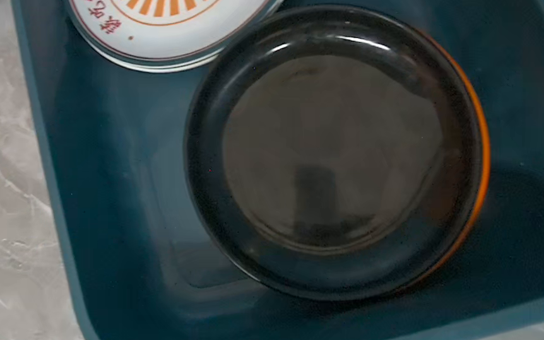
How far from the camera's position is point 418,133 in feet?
0.811

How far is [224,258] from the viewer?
278mm

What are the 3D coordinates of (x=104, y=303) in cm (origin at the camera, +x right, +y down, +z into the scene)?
(-9.4, 7.0, 22.8)

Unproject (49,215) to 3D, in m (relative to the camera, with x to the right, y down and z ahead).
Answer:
(-0.168, 0.033, 0.296)

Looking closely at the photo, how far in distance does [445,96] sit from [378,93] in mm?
31

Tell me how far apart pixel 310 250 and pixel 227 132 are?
77 millimetres

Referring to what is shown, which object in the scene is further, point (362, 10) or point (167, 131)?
point (167, 131)

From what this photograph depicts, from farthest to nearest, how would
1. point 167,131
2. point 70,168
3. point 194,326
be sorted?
1. point 167,131
2. point 194,326
3. point 70,168

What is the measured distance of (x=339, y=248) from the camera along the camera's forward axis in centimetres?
24.6

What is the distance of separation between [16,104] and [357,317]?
28.3 centimetres

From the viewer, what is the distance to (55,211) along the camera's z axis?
21.9cm

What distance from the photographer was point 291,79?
0.838ft

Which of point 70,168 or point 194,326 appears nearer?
point 70,168

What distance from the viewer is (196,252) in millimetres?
279

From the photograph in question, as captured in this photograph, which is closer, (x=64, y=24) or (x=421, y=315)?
(x=421, y=315)

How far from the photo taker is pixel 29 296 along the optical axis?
293 mm

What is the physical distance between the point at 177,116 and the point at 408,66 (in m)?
0.142

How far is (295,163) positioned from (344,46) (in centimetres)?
6.7

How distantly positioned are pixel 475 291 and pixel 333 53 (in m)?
0.126

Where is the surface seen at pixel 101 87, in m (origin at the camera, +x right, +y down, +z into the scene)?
(-0.123, -0.055, 0.285)

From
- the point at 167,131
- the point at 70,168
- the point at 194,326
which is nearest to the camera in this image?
the point at 70,168

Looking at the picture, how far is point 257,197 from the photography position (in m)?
0.254

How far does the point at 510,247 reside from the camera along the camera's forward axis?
24.4cm
